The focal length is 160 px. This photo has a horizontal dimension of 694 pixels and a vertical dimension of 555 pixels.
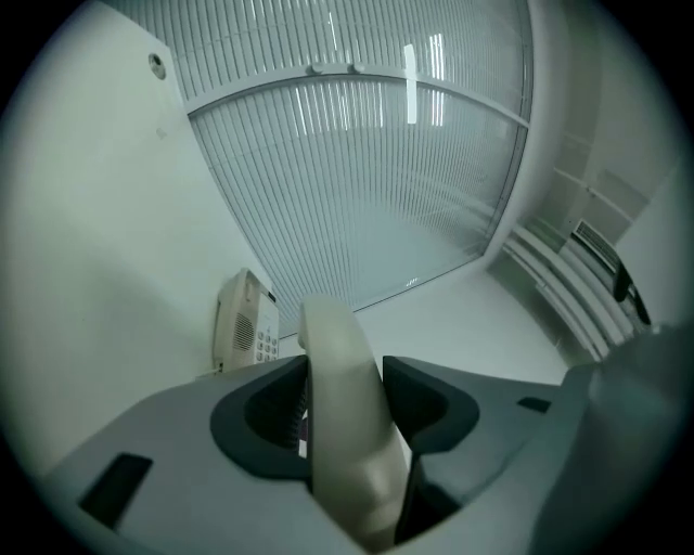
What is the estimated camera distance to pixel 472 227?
948mm

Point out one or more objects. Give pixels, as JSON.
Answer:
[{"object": "handset", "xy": [345, 434]}]

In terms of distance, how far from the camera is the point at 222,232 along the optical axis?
34.0 centimetres

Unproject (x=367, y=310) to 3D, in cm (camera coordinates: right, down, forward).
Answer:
(12.7, 22.6, 109.0)

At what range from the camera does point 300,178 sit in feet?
1.47

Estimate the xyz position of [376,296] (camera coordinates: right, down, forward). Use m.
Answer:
(0.187, 0.126, 1.060)

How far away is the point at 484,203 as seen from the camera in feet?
2.71

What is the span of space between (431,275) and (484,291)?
62.3 centimetres

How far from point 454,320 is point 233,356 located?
129.0 centimetres

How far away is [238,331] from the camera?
207 mm

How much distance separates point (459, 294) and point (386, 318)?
0.68 metres

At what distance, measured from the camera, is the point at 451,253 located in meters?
1.06

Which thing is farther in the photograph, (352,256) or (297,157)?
(352,256)

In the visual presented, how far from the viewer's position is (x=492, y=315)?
41.96 inches

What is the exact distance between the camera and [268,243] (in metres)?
0.55

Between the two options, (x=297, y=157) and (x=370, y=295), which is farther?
(x=370, y=295)

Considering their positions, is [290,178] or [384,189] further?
[384,189]

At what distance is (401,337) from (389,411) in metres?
1.01
